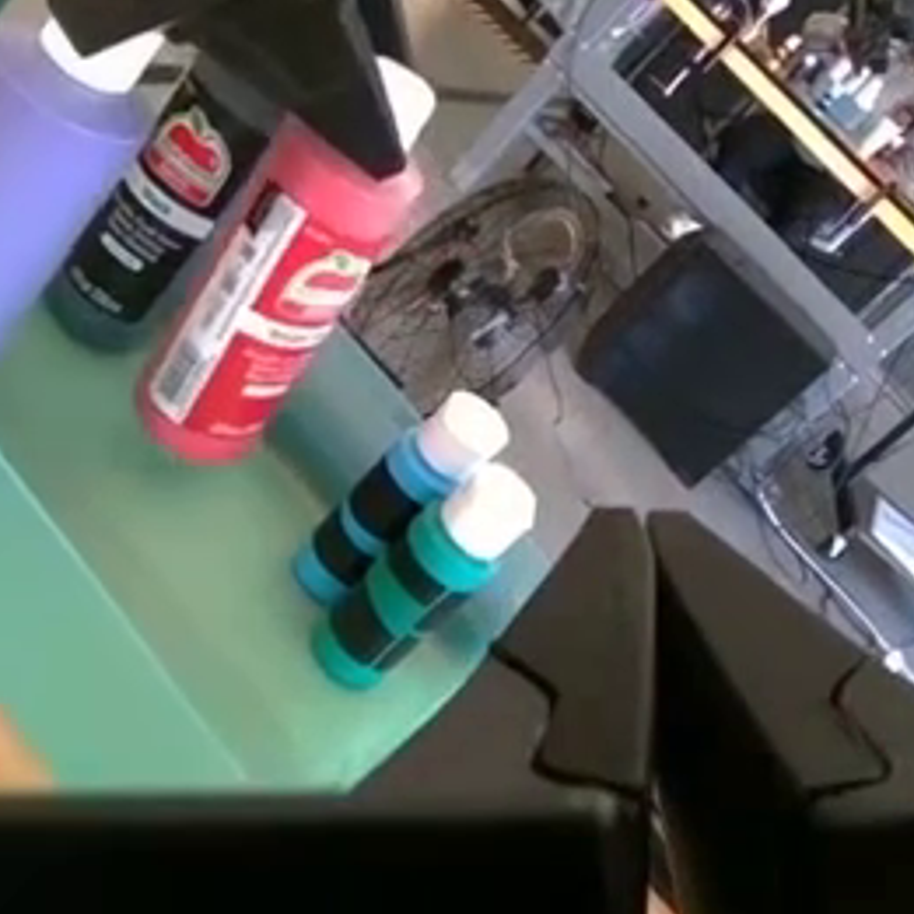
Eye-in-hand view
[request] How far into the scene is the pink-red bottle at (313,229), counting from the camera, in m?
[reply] 0.362 meters
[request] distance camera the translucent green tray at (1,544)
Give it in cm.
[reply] 30.7 centimeters
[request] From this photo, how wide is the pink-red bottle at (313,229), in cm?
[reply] 4.6 centimeters
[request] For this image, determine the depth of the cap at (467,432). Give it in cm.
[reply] 41.4 centimeters
